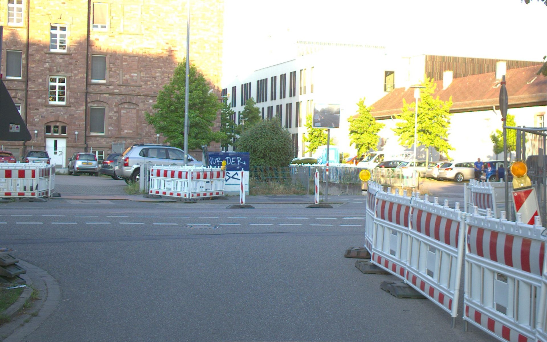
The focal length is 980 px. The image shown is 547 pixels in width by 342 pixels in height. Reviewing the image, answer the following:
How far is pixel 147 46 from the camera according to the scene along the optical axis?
72.7 m

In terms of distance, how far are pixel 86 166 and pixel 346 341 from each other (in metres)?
55.7

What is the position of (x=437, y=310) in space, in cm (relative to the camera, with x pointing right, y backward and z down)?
(182, -1068, 155)

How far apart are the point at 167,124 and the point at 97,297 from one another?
2144 inches

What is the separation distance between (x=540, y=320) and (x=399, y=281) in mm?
5496

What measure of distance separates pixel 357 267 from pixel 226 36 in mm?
61385

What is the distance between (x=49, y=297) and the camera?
11.2m

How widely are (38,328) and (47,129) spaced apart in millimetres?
62442

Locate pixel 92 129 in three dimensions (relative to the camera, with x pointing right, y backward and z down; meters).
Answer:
(-13.05, -70.91, -2.73)

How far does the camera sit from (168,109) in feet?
214

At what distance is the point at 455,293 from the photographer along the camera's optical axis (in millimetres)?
9538

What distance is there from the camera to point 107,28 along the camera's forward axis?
236ft

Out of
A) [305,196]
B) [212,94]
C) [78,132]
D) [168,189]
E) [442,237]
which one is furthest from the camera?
[78,132]

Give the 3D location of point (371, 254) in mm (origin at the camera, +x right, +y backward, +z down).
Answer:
(1552, -15205, 1341)

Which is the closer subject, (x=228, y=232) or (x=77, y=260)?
(x=77, y=260)

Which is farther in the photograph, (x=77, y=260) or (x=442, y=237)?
(x=77, y=260)

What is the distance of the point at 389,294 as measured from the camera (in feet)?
38.3

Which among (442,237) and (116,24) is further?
(116,24)

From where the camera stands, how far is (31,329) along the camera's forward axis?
9.28 m

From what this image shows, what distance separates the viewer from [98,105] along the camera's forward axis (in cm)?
7174

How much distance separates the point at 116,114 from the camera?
237 feet

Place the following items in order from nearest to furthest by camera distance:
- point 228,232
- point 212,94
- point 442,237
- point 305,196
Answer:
point 442,237, point 228,232, point 305,196, point 212,94

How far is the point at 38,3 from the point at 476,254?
6533cm
